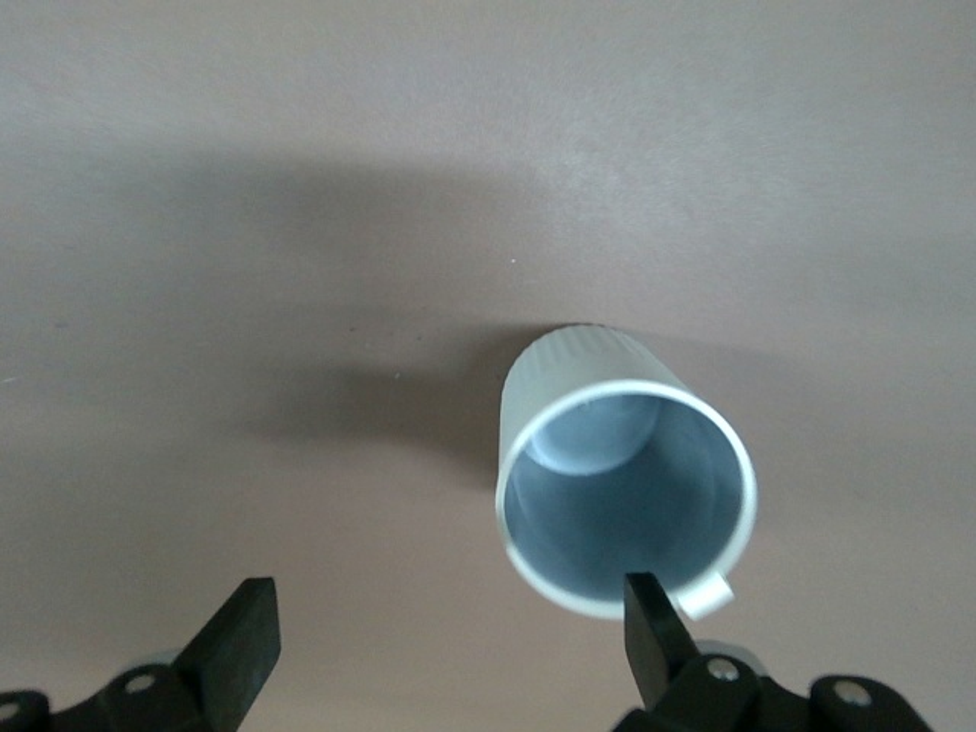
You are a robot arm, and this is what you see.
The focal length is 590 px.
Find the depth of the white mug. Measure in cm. 27.6
